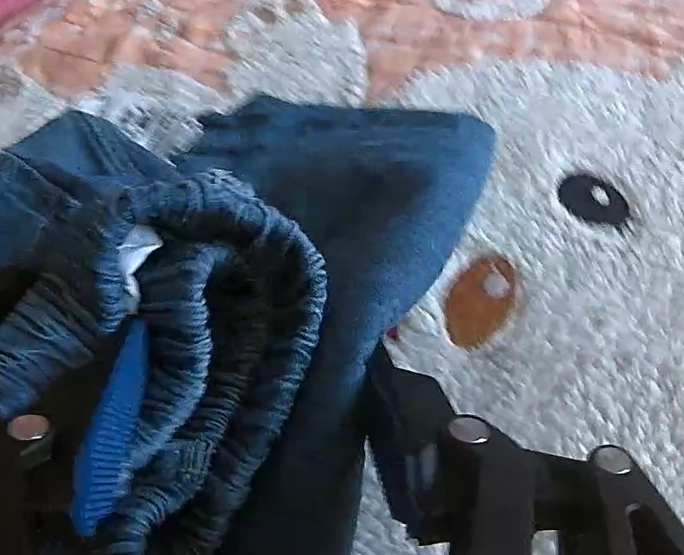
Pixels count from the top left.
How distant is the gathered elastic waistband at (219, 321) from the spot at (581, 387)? 102 mm
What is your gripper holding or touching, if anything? Blue denim clothing
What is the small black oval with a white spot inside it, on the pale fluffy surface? It looks like the eye of a cartoon face on the fabric.
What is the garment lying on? A fluffy patterned rug or blanket
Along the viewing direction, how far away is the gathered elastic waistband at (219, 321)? 109 mm
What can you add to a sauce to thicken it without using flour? Cornstarch mixed with cold water
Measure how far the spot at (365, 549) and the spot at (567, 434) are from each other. 61 mm
